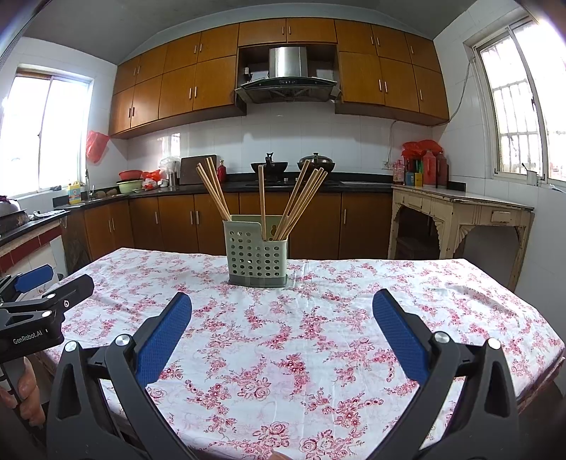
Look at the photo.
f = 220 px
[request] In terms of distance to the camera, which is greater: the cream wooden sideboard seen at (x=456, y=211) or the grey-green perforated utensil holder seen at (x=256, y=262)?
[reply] the cream wooden sideboard
